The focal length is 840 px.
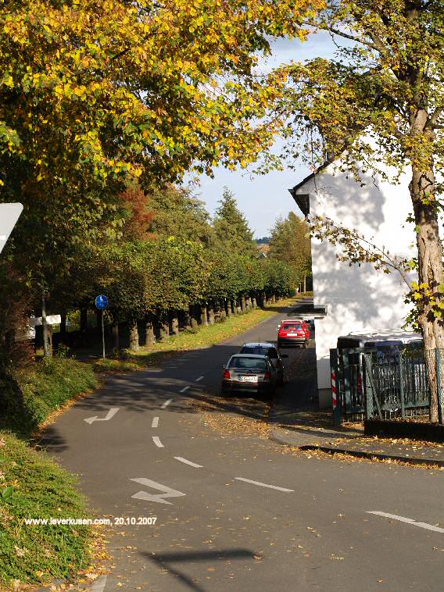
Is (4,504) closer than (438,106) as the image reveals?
Yes

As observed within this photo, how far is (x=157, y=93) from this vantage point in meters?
13.2

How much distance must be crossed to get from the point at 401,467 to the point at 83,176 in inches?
305

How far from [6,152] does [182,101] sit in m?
3.56

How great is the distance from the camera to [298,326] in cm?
5595

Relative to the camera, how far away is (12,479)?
9.07 meters

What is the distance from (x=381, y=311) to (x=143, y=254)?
912 inches

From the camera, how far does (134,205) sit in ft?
238

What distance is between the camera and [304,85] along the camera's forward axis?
17422 mm

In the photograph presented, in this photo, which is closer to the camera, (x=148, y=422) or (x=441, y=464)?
(x=441, y=464)

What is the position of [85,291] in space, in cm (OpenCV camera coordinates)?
(-667, -21, 4126)

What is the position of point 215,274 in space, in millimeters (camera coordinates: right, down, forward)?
(-552, -1785, 70141)

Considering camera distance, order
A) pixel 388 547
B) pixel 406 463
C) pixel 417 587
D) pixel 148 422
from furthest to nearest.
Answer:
pixel 148 422 > pixel 406 463 > pixel 388 547 > pixel 417 587

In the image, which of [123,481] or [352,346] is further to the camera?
[352,346]

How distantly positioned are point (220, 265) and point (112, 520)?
2462 inches

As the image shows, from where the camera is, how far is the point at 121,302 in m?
46.5

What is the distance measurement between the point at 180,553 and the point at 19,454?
9.50ft

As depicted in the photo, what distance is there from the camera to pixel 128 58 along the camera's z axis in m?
12.7

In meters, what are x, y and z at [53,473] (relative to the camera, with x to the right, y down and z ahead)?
(-1.98, 2.09, 9.89)

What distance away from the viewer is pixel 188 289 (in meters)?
55.7

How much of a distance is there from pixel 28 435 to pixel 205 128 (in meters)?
10.4

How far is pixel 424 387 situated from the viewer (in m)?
21.4

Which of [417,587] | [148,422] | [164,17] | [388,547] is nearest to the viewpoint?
[417,587]
